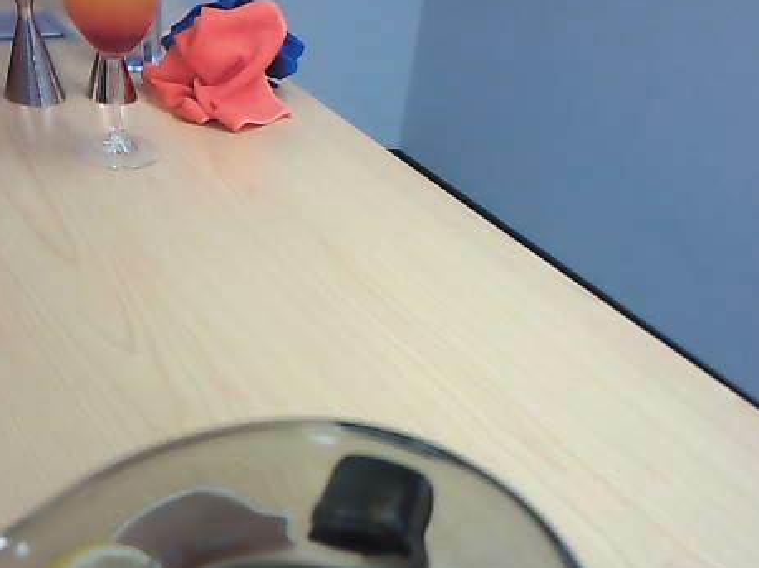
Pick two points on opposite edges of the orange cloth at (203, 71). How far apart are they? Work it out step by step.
Actual size ≈ 14.3 cm
Edges: (145, 82), (271, 60)
Apparent size = √((271 − 145)² + (82 − 60)²) = 128 px
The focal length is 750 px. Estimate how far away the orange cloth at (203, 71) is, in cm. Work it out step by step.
Depth = focal length × actual size / apparent size = 750 × 14.3 / 128 = 83.8 cm
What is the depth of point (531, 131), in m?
2.145
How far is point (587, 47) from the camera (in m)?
1.907
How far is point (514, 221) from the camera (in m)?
2.281
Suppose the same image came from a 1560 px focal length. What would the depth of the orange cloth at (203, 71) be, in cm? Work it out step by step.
Depth = focal length × actual size / apparent size = 1560 × 14.3 / 128 = 174.3 cm
